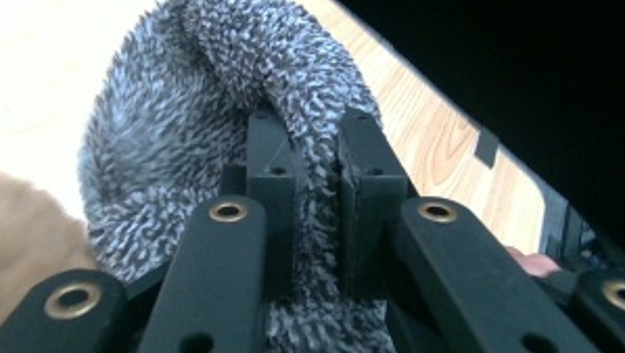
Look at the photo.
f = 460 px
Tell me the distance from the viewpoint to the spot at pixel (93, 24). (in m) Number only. 0.278
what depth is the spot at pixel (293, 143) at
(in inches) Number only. 3.9
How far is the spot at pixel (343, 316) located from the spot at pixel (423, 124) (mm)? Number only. 334
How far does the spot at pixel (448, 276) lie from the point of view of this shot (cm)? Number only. 6.4
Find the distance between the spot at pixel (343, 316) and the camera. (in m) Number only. 0.097
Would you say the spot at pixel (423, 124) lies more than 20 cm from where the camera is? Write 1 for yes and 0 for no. 1
